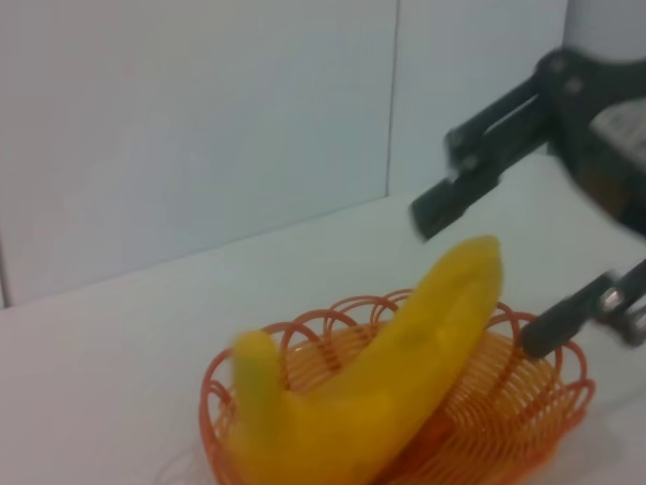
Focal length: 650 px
**Question:** The surface at [134, 156] and the surface at [376, 271]: distance?
**Answer:** 193 mm

**Question:** In this image, which is closer: the surface at [75, 101] or the surface at [397, 132]?
**Answer:** the surface at [75, 101]

**Question:** Roughly how much farther back than the surface at [390, 482] is the surface at [283, 230]?
**Answer:** 310 mm

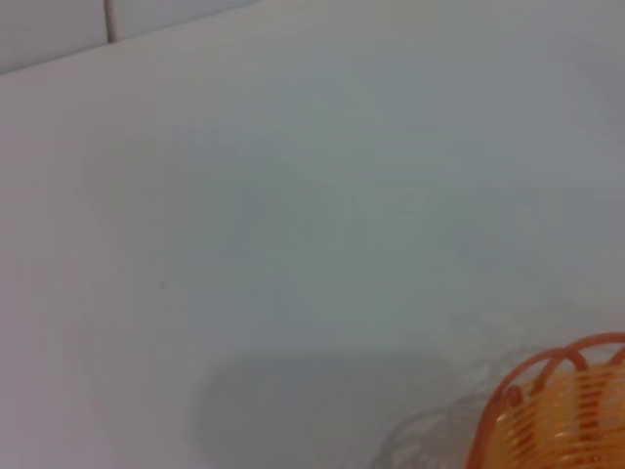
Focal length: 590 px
**Question:** The surface at [196, 60] and the surface at [587, 122]: distance?
**Answer:** 249 mm

**Question:** In this image, which is closer: the surface at [446, 217] or the surface at [196, 60]?
**Answer:** the surface at [446, 217]

**Question:** Roughly how much farther back than the surface at [379, 394] is the surface at [437, 221]?
**Answer:** 68 mm

